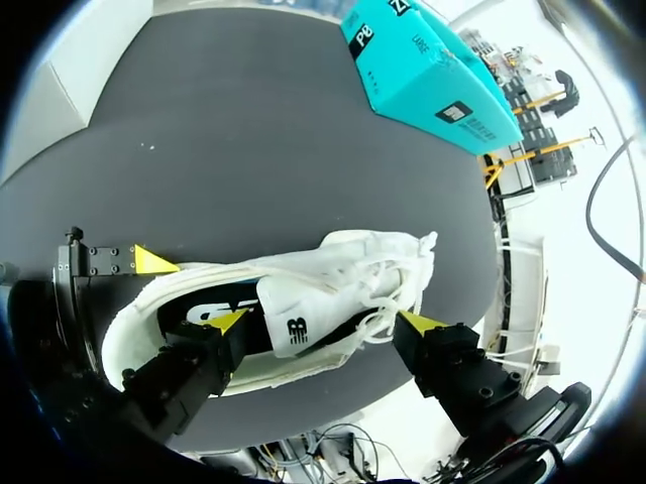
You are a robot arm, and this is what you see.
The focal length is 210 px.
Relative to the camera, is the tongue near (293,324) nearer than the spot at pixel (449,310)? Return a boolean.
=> true
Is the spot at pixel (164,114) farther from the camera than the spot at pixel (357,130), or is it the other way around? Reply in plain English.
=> The farther one is the spot at pixel (357,130).
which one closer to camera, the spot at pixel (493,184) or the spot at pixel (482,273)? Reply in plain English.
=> The spot at pixel (482,273), I think.
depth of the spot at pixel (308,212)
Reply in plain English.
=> About 21.5 centimetres.
